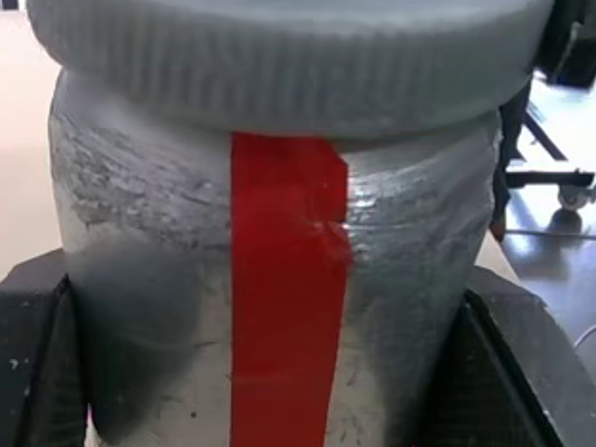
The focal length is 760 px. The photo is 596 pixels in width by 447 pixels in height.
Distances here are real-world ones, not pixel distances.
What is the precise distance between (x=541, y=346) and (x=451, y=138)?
0.073ft

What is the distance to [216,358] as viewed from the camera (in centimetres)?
6.9

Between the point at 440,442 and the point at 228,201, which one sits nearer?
the point at 228,201

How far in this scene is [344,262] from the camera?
6.4cm

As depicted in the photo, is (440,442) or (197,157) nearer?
(197,157)

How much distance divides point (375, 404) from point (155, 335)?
23mm

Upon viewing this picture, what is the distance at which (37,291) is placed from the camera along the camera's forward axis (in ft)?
0.244

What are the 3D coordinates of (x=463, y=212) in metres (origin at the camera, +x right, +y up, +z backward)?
(0.014, 0.001, -0.069)

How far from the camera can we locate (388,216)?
0.211 ft

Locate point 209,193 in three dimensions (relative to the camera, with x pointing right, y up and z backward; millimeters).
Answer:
(-7, 2, -61)

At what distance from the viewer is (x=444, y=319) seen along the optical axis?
7.6 centimetres

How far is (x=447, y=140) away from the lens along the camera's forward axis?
0.215 ft

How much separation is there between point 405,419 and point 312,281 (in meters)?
0.025

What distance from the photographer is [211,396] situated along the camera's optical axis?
71 millimetres

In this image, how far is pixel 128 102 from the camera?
61 millimetres

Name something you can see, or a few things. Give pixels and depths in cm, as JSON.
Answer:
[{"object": "jar", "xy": [270, 392], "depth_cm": 7.0}]
